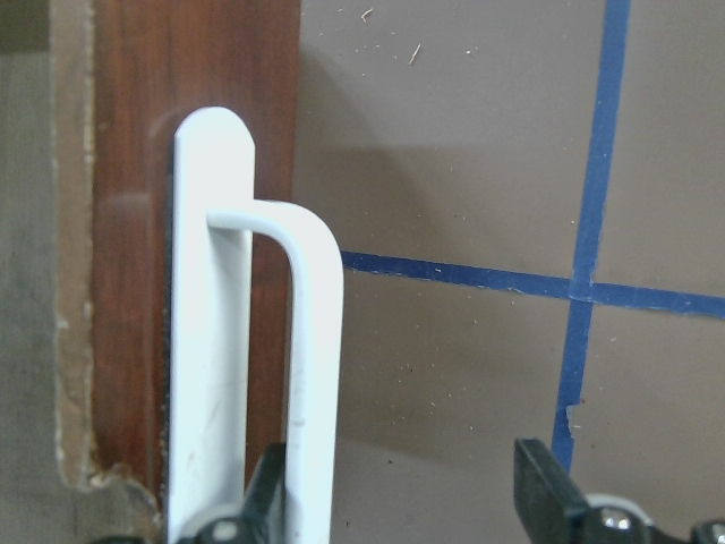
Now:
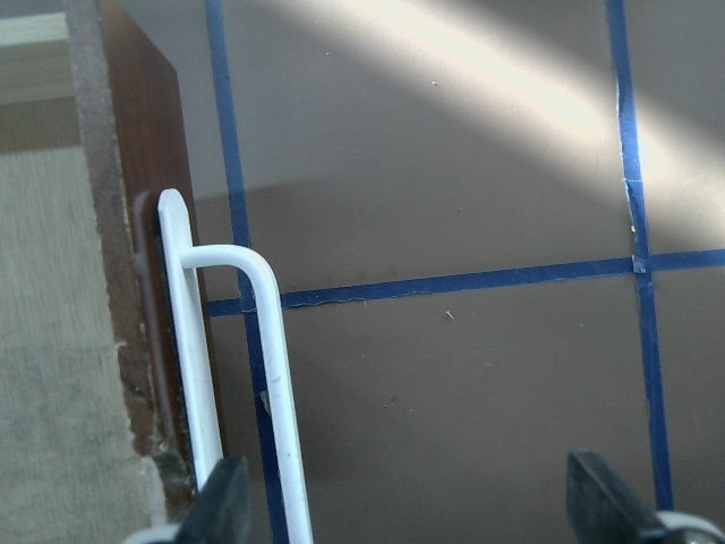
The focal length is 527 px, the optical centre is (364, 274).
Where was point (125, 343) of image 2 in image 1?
moved
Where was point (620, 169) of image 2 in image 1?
out of view
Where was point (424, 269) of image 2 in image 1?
out of view
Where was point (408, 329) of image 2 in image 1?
out of view
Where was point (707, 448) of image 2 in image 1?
out of view
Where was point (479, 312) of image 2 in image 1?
out of view
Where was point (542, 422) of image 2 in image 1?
out of view
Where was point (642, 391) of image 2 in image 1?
out of view
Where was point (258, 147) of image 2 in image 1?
[663, 82]
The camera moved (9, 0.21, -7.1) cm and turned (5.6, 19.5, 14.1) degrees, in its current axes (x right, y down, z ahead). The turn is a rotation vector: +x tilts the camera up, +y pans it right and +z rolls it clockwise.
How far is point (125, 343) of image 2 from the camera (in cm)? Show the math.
Same point in image 1: it moved, so can't triangulate
Depth ~ 15.6 cm
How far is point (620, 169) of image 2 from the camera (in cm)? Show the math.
Same point in image 1: out of view, so can't triangulate
Depth ~ 31.4 cm
